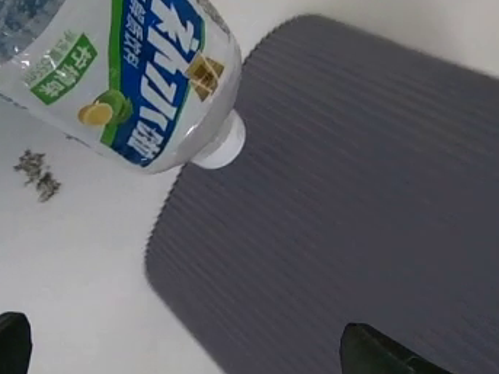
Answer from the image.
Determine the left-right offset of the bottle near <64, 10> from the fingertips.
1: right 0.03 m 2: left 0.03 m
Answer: 2
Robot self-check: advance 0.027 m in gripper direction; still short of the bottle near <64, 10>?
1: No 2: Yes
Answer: 2
